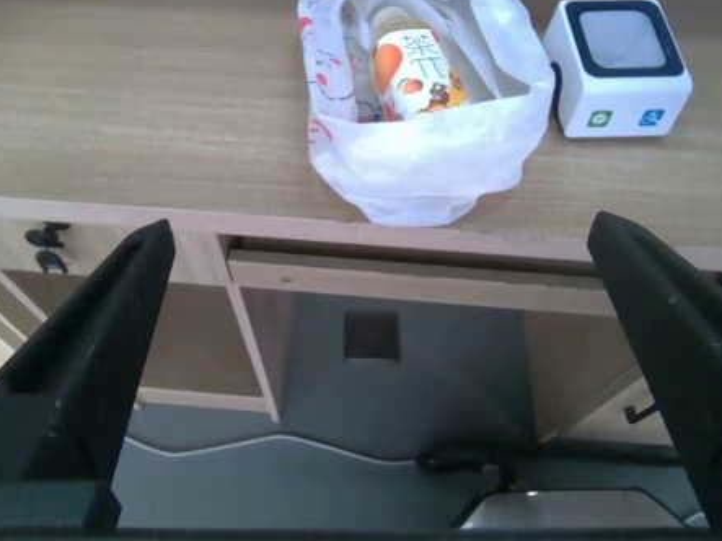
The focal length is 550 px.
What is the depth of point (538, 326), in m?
1.06
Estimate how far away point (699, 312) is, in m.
0.09
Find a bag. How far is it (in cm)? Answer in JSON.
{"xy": [427, 149], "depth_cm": 35.8}
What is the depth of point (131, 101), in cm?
49.2
